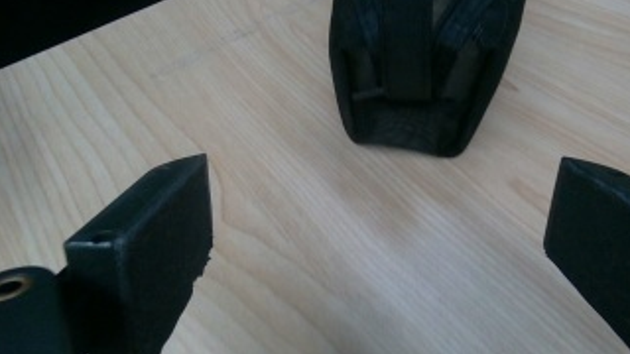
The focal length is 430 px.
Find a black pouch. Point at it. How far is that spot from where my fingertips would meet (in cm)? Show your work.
Where the fingertips would meet: pixel (369, 185), depth ≈ 11.2 cm
Black pouch: pixel (424, 16), depth ≈ 14.6 cm
Forward = object depth − fingertip depth = 14.6 − 11.2 = 3.4 cm
Right of the fingertips ≈ 2.1 cm
Down from the fingertips ≈ -5.6 cm
Straight-line distance = √(forward² + right² + down²) = √(3.4² + 2.1² + (-5.6)²) = 6.9 cm
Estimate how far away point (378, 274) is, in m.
0.166
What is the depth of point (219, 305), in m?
0.162
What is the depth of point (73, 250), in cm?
6.1
